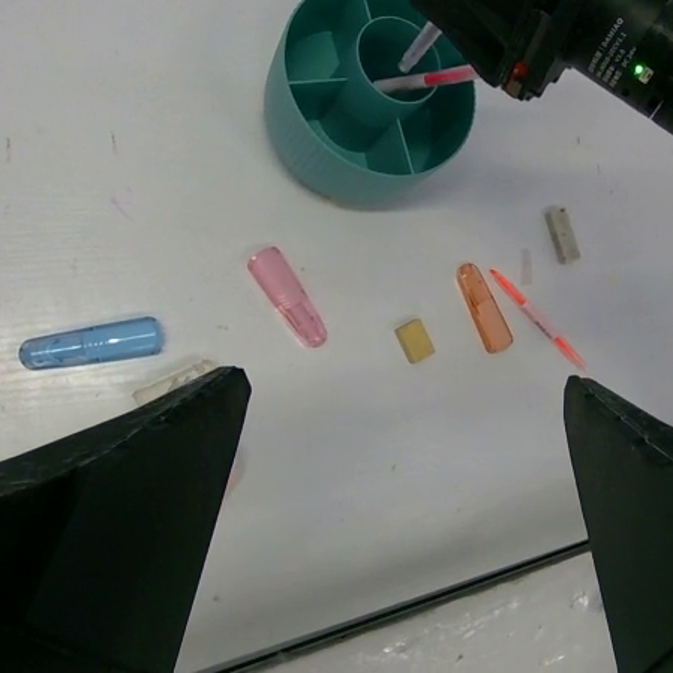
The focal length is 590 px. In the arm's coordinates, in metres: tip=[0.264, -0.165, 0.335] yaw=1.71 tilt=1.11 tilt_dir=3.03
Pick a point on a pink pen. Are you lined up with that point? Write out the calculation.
Pink pen: pixel (429, 80)
Where the gripper would land if it went straight down: (216, 405)
Offset right in the picture ≈ 0.105 m
Offset up in the picture ≈ 0.219 m
Picture right, in the arm's axes = (cos(yaw), sin(yaw)) = (cos(1.71), sin(1.71)) = (-0.139, 0.990)
Picture up, in the arm's axes = (-sin(yaw), cos(yaw)) = (-0.990, -0.139)
Move = offset right · picture right + offset up · picture up = 0.105 · (-0.139, 0.990) + 0.219 · (-0.990, -0.139) = (-0.231, 0.074) m
New position = tip + move = (0.264, -0.165) + (-0.231, 0.074) = (0.033, -0.091) m
Distance to move = √((-0.231)² + 0.074²) = 0.243 m
Lined up (within 0.02 m)? 0.243 ≥ 0.02, so no
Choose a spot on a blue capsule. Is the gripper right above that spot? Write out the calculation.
Blue capsule: pixel (92, 343)
Where the gripper would land if it went straight down: (216, 405)
Offset right in the picture ≈ -0.085 m
Offset up in the picture ≈ 0.038 m
Picture right, in the arm's axes = (cos(yaw), sin(yaw)) = (cos(1.71), sin(1.71)) = (-0.139, 0.990)
Picture up, in the arm's axes = (-sin(yaw), cos(yaw)) = (-0.990, -0.139)
Move = offset right · picture right + offset up · picture up = -0.085 · (-0.139, 0.990) + 0.038 · (-0.990, -0.139) = (-0.026, -0.089) m
New position = tip + move = (0.264, -0.165) + (-0.026, -0.089) = (0.238, -0.254) m
Distance to move = √((-0.026)² + (-0.089)²) = 0.093 m
Lined up (within 0.02 m)? 0.093 ≥ 0.02, so no
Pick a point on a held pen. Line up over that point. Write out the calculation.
Held pen: pixel (414, 51)
Where the gripper would land if it went straight down: (216, 405)
Offset right in the picture ≈ 0.093 m
Offset up in the picture ≈ 0.235 m
Picture right, in the arm's axes = (cos(yaw), sin(yaw)) = (cos(1.71), sin(1.71)) = (-0.139, 0.990)
Picture up, in the arm's axes = (-sin(yaw), cos(yaw)) = (-0.990, -0.139)
Move = offset right · picture right + offset up · picture up = 0.093 · (-0.139, 0.990) + 0.235 · (-0.990, -0.139) = (-0.246, 0.059) m
New position = tip + move = (0.264, -0.165) + (-0.246, 0.059) = (0.018, -0.106) m
Distance to move = √((-0.246)² + 0.059²) = 0.253 m
Lined up to begin with (within 0.02 m)? 0.253 ≥ 0.02, so no
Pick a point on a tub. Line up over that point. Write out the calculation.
Tub: pixel (370, 92)
Where the gripper would land if it went straight down: (216, 405)
Offset right in the picture ≈ 0.067 m
Offset up in the picture ≈ 0.207 m
Picture right, in the arm's axes = (cos(yaw), sin(yaw)) = (cos(1.71), sin(1.71)) = (-0.139, 0.990)
Picture up, in the arm's axes = (-sin(yaw), cos(yaw)) = (-0.990, -0.139)
Move = offset right · picture right + offset up · picture up = 0.067 · (-0.139, 0.990) + 0.207 · (-0.990, -0.139) = (-0.214, 0.038) m
New position = tip + move = (0.264, -0.165) + (-0.214, 0.038) = (0.050, -0.127) m
Distance to move = √((-0.214)² + 0.038²) = 0.217 m
Lined up to begin with (within 0.02 m)? 0.217 ≥ 0.02, so no
